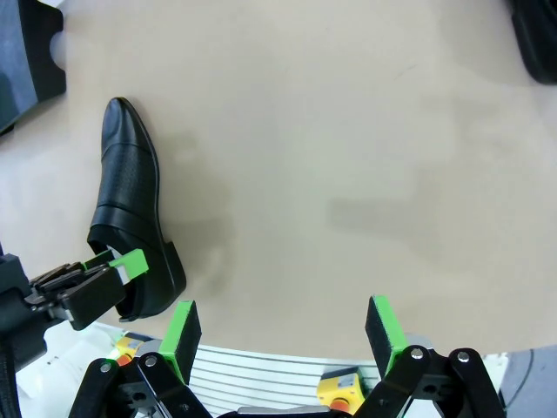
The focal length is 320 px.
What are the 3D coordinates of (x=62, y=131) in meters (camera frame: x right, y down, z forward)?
(-0.359, -0.139, 0.425)

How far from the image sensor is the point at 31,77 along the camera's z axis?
33.4 cm

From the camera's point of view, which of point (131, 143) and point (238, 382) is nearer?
point (131, 143)

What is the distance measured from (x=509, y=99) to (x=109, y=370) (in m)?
0.35

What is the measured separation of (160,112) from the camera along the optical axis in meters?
0.35

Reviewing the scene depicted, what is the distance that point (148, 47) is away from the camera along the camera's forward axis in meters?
0.34

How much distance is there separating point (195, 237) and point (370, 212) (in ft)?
0.69

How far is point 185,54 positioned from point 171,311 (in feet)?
1.14

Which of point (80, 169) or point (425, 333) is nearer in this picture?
point (425, 333)

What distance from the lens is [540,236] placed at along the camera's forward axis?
0.25 meters

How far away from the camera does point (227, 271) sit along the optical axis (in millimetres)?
378

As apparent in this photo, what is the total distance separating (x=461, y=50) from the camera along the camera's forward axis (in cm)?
23.7

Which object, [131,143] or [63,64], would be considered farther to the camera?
[63,64]

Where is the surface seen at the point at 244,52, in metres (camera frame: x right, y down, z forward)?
(-0.036, -0.174, 0.305)

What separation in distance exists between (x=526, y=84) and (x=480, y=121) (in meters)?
0.07

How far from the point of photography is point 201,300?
404 millimetres

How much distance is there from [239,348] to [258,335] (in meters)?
0.04

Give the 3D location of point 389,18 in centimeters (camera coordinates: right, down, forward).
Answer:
(10.7, -19.0, 25.1)

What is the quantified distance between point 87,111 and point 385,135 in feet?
1.35

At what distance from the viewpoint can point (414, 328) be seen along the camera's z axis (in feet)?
1.05

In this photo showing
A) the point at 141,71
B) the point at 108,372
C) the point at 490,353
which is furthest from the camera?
the point at 141,71

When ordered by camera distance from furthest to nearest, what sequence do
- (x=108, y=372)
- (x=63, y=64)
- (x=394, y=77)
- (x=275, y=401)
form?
(x=275, y=401) → (x=63, y=64) → (x=394, y=77) → (x=108, y=372)

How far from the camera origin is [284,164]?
0.32 metres
